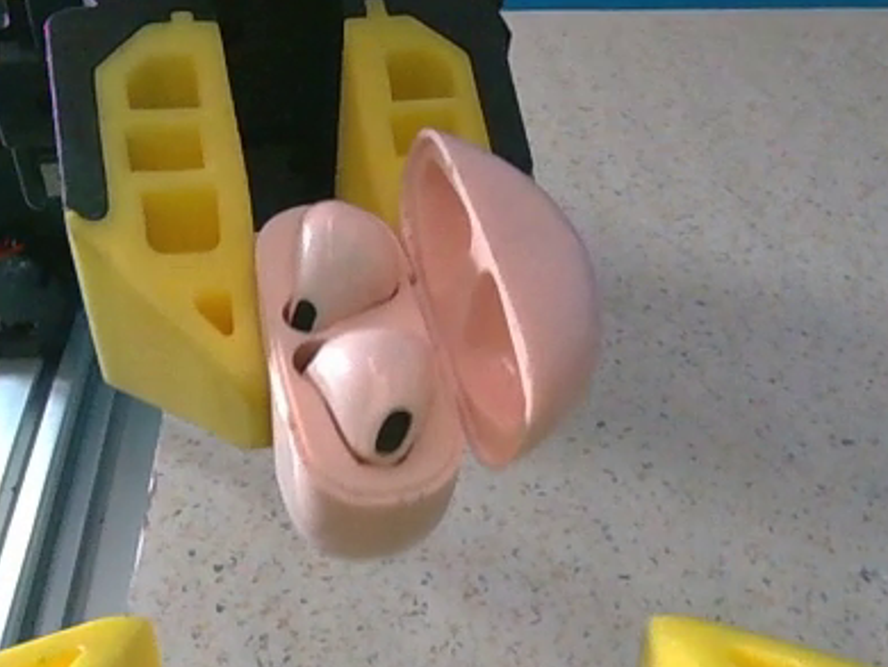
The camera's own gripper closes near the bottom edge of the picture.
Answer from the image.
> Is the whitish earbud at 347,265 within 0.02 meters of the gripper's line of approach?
No.
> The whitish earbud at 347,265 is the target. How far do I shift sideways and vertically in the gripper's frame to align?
Left: 0.6 centimeters, then up: 3.0 centimeters.
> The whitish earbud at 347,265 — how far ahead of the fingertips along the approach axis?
~3.5 centimeters.
